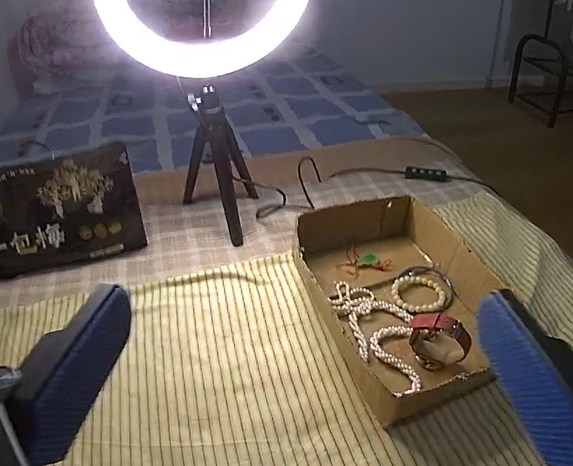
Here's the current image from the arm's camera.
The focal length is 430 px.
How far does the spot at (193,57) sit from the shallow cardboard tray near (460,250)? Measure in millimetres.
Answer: 378
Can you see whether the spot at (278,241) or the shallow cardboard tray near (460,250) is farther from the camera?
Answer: spot at (278,241)
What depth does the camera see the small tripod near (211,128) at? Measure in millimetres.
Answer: 526
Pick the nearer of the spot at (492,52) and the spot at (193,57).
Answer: spot at (193,57)
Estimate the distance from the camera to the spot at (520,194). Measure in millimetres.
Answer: 1259
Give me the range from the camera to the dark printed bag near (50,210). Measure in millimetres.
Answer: 477
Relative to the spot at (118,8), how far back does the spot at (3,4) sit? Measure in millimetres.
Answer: 507
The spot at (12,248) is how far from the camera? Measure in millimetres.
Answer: 470
